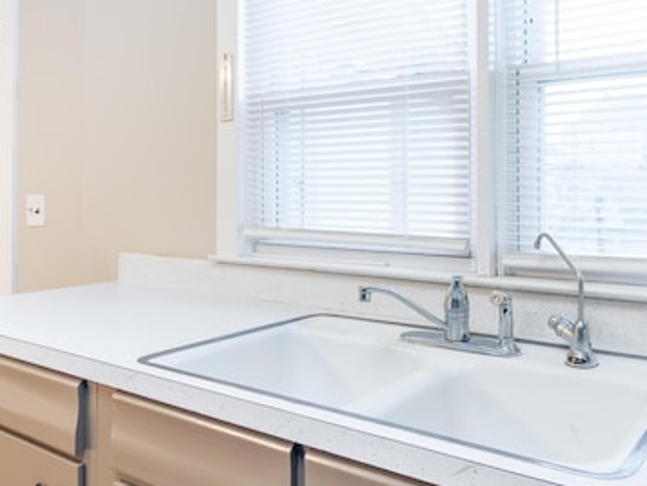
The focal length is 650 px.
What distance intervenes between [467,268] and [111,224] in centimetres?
141

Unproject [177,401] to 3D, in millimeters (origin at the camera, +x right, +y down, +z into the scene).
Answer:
(-253, 272, 1171)

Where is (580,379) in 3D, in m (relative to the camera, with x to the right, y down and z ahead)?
(0.47, 0.25, 1.19)

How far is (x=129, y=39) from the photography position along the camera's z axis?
231cm

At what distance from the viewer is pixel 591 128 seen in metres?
1.38

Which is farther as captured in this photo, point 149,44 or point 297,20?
point 149,44

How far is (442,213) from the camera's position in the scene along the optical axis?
162 centimetres

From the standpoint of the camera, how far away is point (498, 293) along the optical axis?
4.48 feet

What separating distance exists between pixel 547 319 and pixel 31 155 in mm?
2187

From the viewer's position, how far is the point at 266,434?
41.4 inches

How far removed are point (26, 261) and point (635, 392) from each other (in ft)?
7.87

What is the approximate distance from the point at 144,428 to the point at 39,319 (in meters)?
0.61

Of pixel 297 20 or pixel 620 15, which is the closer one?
pixel 620 15

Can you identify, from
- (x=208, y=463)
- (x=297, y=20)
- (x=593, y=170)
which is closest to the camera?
(x=208, y=463)

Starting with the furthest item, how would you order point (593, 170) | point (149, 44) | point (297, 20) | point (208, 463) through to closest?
point (149, 44) → point (297, 20) → point (593, 170) → point (208, 463)

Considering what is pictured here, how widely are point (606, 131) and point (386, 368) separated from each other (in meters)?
0.70

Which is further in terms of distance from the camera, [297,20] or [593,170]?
[297,20]

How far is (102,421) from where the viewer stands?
4.39 ft

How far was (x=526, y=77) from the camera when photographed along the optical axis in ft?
4.77

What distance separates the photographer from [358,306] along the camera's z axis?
5.66 ft

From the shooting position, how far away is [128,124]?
2.34 meters

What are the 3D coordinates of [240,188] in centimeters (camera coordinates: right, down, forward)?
(-25, -17, 202)

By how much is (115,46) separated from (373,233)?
129 centimetres
